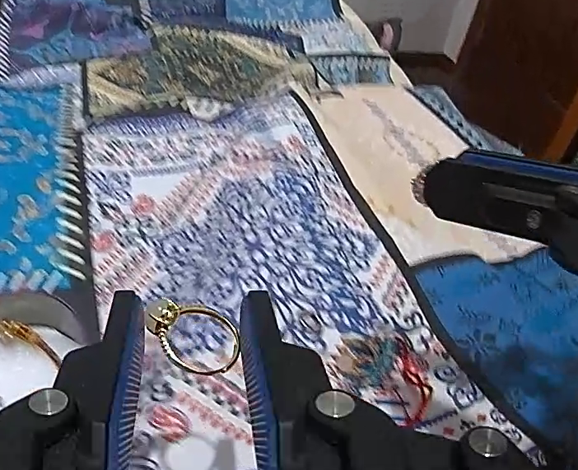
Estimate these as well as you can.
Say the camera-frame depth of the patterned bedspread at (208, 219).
about 28.8 cm
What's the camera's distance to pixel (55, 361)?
about 19.5 cm
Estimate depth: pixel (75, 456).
about 7.0 cm
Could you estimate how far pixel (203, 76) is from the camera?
about 47.4 cm
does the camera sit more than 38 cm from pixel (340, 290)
no
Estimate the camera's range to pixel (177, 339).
about 21.3 cm
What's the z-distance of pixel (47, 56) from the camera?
about 52.9 cm
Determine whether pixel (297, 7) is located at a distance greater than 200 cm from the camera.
no
